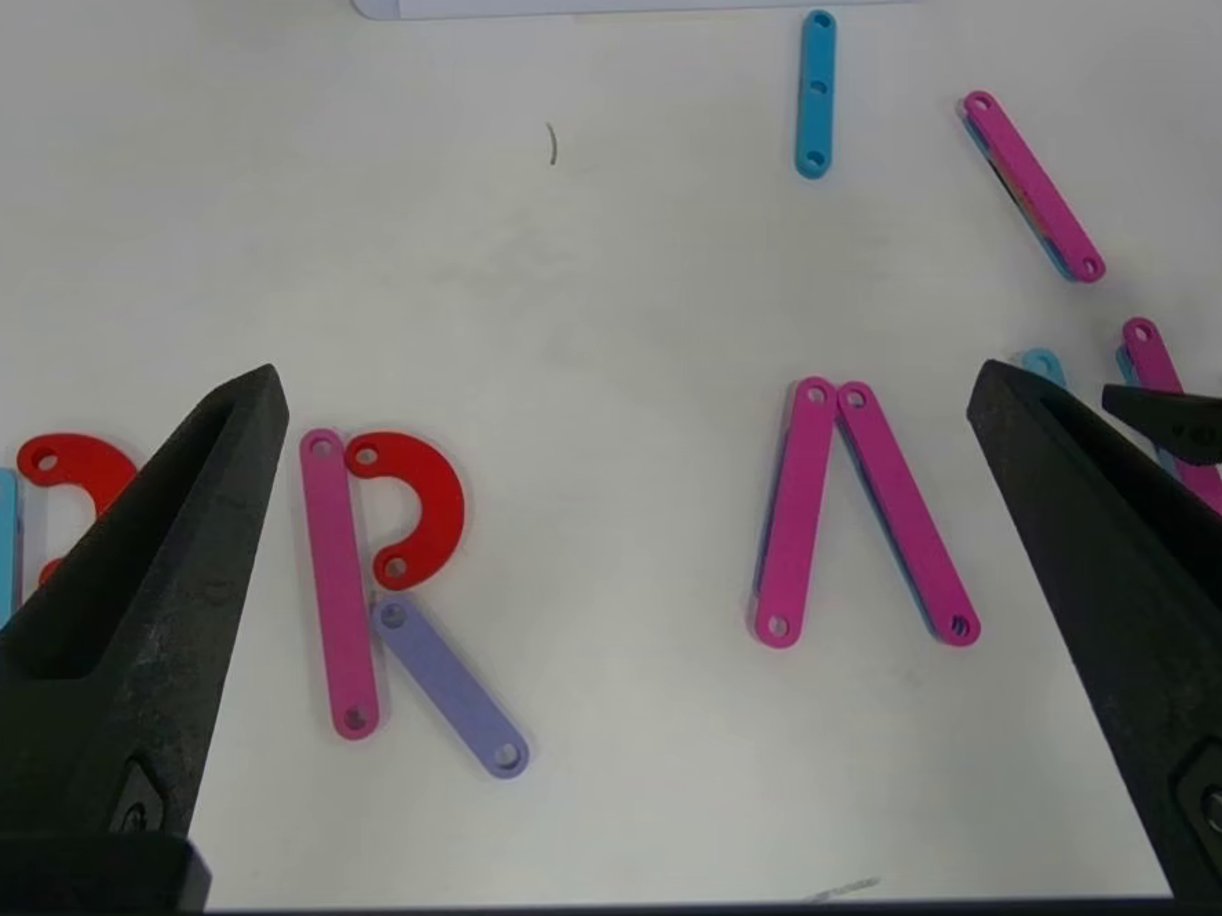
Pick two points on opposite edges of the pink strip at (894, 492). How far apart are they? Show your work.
Actual size ≈ 13.1 cm
Endpoints: (845, 384), (965, 645)
Size in pixels = √((965 - 845)² + (645 - 384)²) = 287 px
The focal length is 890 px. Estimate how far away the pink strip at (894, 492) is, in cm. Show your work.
Depth = focal length × actual size / size in pixels = 890 × 13.1 / 287 = 40.6 cm
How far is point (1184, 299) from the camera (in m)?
0.506
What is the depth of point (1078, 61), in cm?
57.4
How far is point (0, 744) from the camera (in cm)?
7.0
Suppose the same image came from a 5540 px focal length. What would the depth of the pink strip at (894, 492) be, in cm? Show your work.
Depth = focal length × actual size / size in pixels = 5540 × 13.1 / 287 = 252.9 cm
